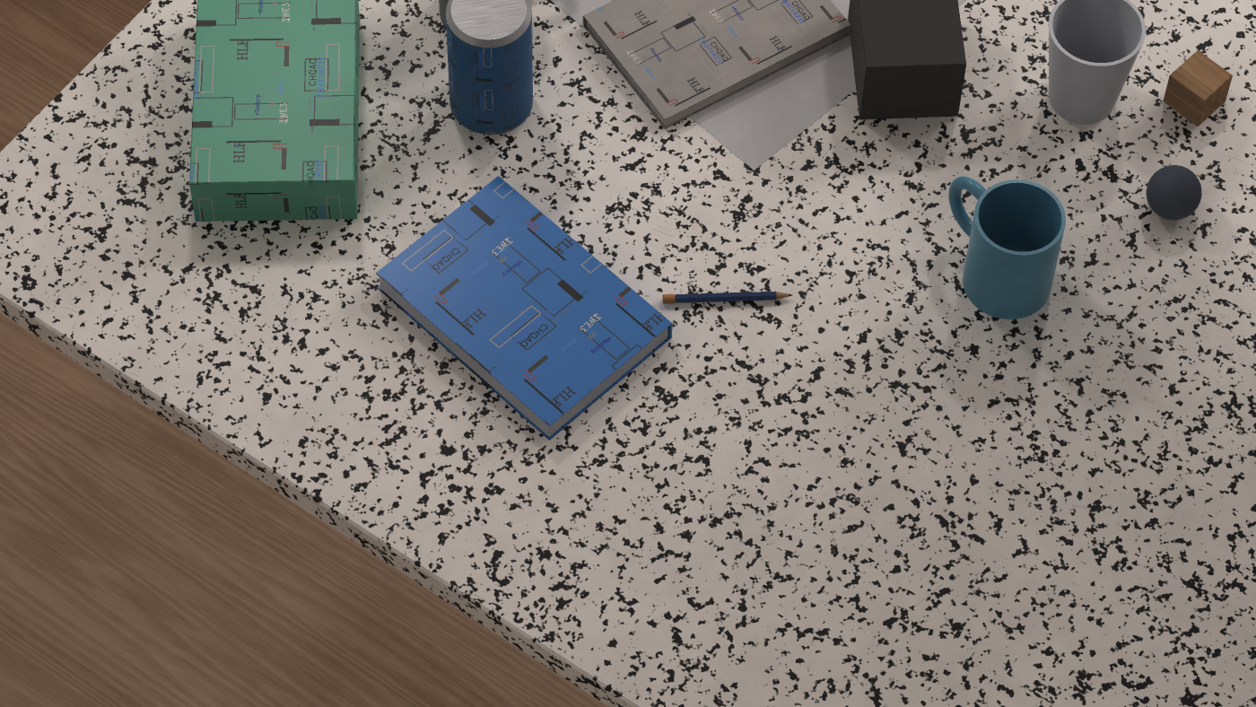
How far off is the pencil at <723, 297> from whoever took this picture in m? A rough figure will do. 2.6 m.
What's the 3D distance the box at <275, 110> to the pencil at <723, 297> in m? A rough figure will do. 0.4 m.
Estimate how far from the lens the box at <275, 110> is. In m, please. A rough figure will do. 2.7 m.
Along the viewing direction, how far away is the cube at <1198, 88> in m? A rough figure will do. 2.7 m.
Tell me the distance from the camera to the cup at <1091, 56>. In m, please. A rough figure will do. 2.7 m.
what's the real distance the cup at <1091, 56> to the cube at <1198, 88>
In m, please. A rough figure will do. 0.1 m.
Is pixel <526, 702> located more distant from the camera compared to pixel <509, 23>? Yes.
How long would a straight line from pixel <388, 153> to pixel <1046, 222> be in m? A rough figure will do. 0.5 m.
